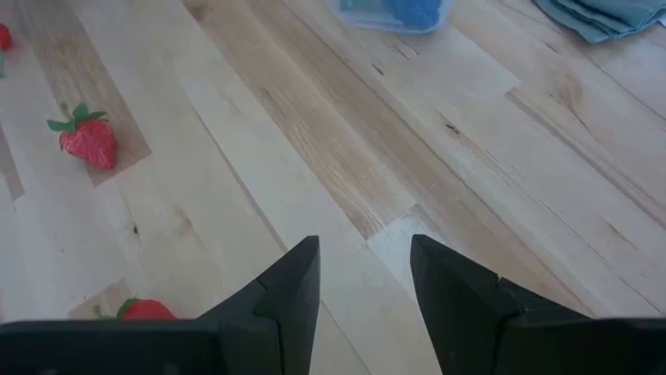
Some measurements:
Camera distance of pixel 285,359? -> About 6.1 cm.
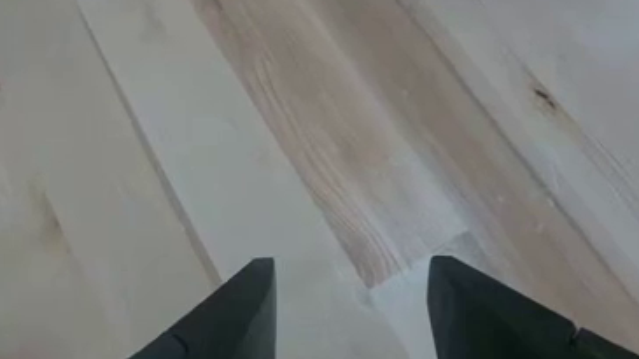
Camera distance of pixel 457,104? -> About 23.0 cm.
